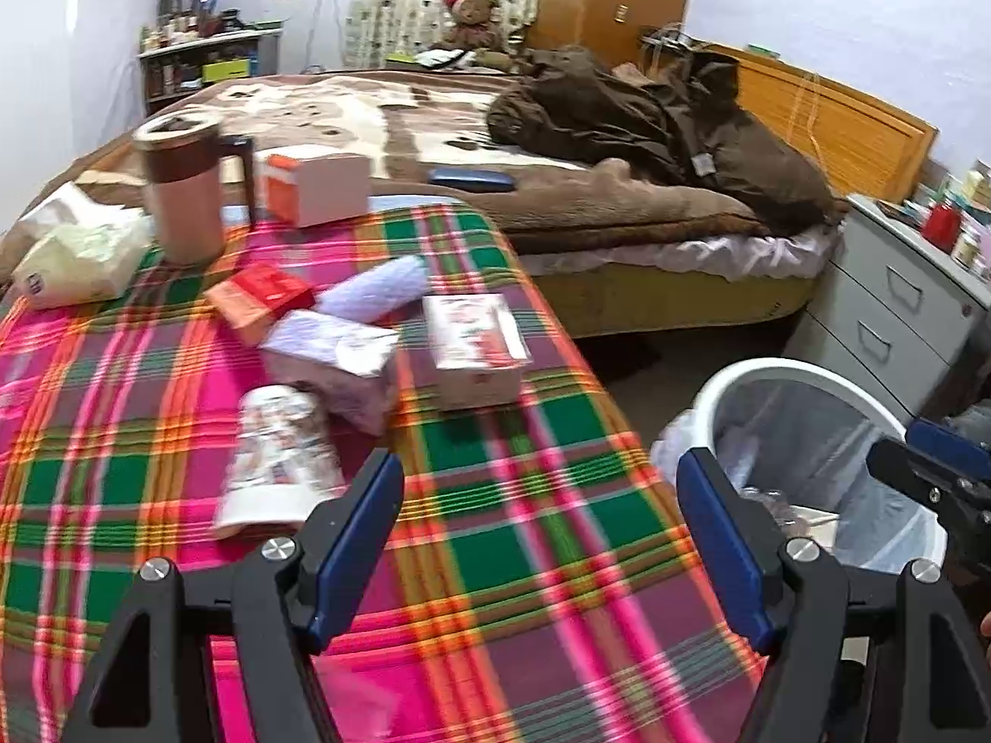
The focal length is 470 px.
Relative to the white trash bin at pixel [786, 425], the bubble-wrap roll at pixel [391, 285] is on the left in the image.
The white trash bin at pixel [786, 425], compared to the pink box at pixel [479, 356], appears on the right side in the image.
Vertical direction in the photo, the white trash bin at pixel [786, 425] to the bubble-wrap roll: up.
